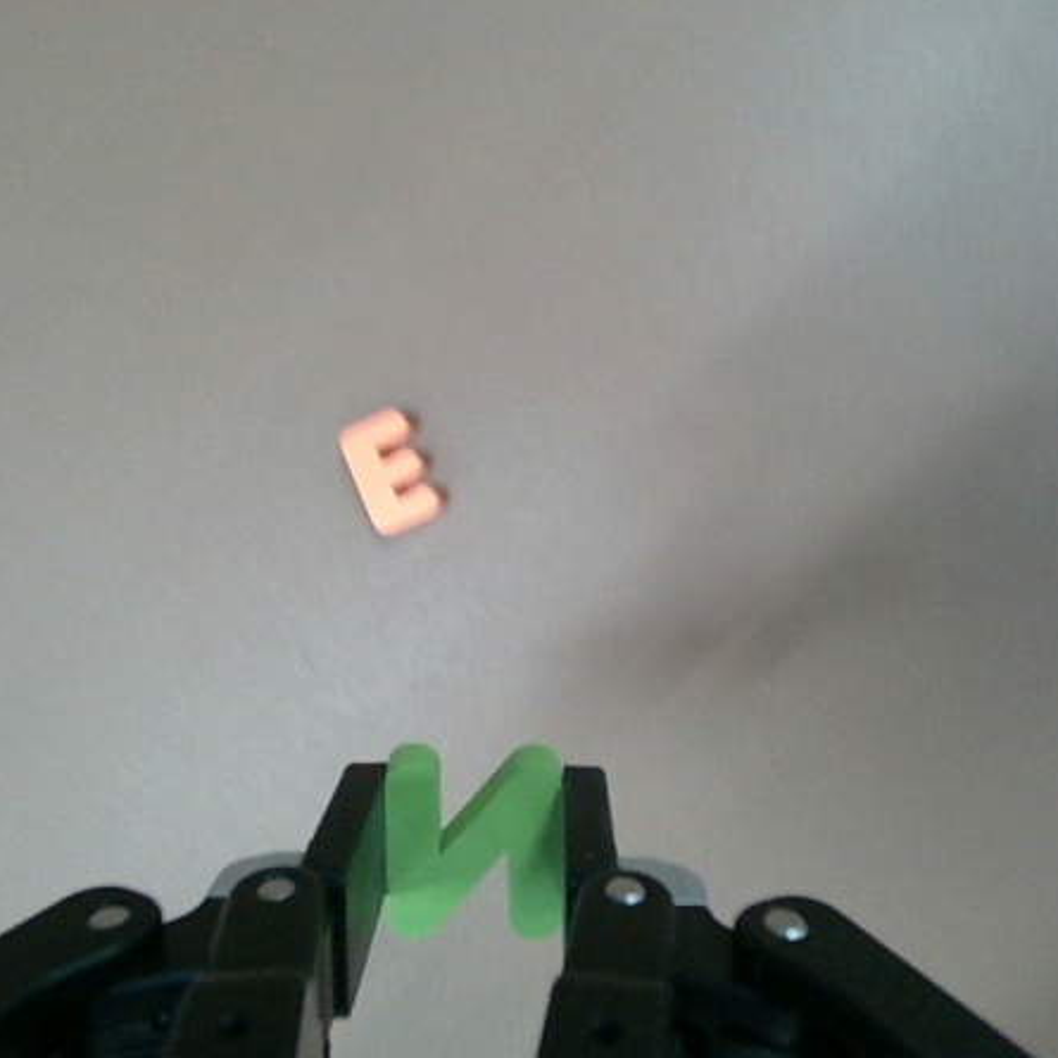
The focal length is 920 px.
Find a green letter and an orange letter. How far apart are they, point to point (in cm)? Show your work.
Green letter: pixel (514, 819), depth ~ 15.1 cm
Orange letter: pixel (388, 469), depth ~ 26.3 cm
Difference in the image plane ~ 7.2 cm
Depth difference = 26.3 - 15.1 = 11.2 cm
Distance = sqrt(difference in the image plane**2 + depth difference**2) = sqrt(7.2**2 + 11.2**2) = 13.3 cm
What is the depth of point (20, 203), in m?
0.289
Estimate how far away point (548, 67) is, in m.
0.266
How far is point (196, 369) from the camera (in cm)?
28.0
